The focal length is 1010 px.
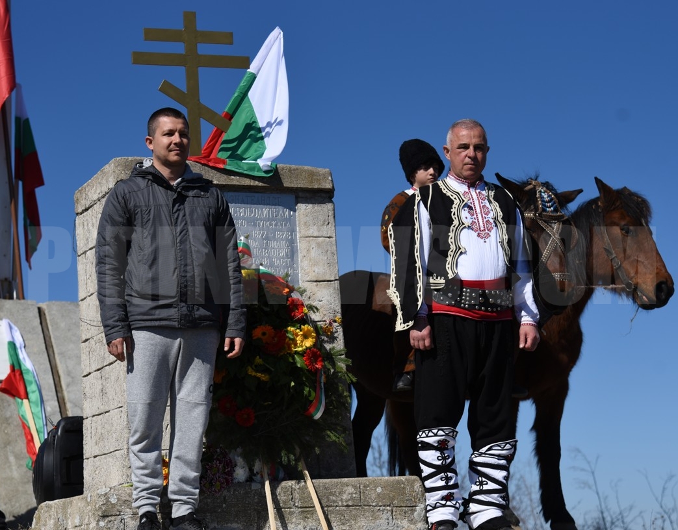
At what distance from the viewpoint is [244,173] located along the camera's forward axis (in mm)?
6555

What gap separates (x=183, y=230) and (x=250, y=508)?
1616 millimetres

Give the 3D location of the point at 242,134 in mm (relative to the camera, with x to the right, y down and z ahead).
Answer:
(-660, -892, 6863)

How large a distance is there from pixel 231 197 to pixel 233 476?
6.02 feet

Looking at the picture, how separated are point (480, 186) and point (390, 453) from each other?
3.29 metres

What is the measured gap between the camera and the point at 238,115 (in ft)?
23.2

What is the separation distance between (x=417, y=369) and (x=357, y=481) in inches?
33.7

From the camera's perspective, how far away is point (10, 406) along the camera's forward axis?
40.3ft

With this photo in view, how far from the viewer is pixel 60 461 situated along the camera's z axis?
6.61m

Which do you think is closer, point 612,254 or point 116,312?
point 116,312

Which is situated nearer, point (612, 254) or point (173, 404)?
point (173, 404)

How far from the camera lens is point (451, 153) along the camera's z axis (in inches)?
220

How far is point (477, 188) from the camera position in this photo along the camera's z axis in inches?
221

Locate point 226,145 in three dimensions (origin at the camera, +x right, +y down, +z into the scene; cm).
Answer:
(-75, -80, 674)

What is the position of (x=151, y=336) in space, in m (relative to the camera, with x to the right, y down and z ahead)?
(-0.93, 0.35, 4.99)

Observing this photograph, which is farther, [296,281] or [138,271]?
[296,281]

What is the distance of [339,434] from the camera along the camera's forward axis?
6078 mm

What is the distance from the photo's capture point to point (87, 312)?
6441mm

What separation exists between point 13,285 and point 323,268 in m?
13.1

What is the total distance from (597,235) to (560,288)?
60cm

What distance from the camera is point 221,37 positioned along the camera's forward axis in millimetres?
7227
